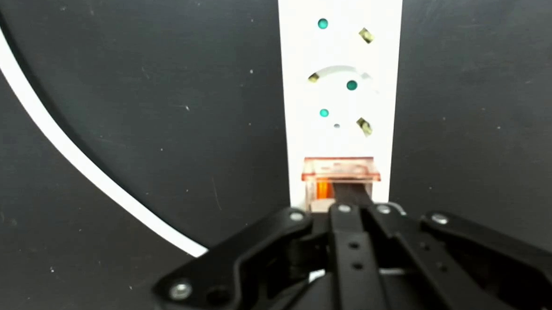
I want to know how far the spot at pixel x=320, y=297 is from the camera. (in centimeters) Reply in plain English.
Seen from the camera, the spot at pixel x=320, y=297 lies at a depth of 8.6 cm.

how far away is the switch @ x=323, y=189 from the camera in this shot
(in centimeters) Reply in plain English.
The estimated depth of the switch @ x=323, y=189 from the camera is 16.5 cm.

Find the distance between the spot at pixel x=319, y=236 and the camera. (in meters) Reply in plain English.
The z-distance from the camera to the spot at pixel x=319, y=236 is 0.121 m.

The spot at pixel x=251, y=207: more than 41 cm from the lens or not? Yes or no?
No.

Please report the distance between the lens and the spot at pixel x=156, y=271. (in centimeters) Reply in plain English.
From the viewpoint of this photo, the spot at pixel x=156, y=271 is 26.2 cm away.

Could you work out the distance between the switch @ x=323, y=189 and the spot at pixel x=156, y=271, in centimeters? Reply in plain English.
Measured point to point, the switch @ x=323, y=189 and the spot at pixel x=156, y=271 are 16.6 cm apart.

